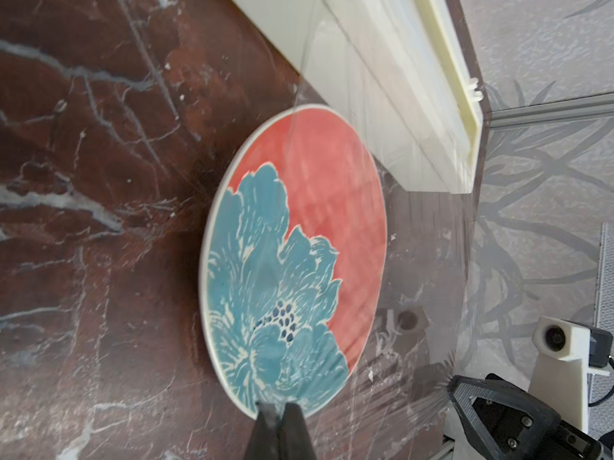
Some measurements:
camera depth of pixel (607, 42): 62.7 cm.
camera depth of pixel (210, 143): 19.2 cm.
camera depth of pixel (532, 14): 59.9 cm.
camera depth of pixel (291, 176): 23.4 cm.
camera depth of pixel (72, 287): 13.8 cm.
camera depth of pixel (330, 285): 28.4 cm.
